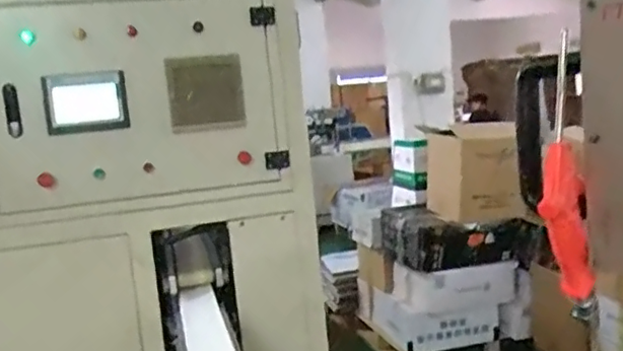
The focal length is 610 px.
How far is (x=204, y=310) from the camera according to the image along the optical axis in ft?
5.17

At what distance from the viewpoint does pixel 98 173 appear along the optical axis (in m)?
1.65

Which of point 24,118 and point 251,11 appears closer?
point 24,118

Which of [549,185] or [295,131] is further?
[295,131]

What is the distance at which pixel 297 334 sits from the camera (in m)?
1.72

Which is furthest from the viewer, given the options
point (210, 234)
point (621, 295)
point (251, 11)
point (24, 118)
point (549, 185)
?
point (621, 295)

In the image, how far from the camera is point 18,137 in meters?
1.55

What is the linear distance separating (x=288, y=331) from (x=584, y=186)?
1.33 meters

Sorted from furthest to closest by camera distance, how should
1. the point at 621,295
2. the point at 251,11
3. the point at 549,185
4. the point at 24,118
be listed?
the point at 621,295
the point at 251,11
the point at 24,118
the point at 549,185

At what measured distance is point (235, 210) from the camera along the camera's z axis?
1.77 m

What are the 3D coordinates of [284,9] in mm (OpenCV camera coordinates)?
(-75, -461, 1701)

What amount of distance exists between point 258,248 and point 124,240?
1.221 ft

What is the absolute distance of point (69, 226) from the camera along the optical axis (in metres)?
1.75

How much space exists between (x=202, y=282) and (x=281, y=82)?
63.0cm

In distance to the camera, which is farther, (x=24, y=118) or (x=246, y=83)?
(x=246, y=83)

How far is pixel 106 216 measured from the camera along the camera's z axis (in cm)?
174.4

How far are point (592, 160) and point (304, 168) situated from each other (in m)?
1.31

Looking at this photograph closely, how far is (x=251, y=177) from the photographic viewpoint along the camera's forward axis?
1.76m

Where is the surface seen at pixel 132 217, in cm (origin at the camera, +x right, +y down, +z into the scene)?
(-50.8, 12.0, 173.6)

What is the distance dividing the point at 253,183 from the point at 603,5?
4.515 feet

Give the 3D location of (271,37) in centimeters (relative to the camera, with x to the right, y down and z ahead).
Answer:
(-11.2, -38.8, 171.5)

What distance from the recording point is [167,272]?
1.71 metres

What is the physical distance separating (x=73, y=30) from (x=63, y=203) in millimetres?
472
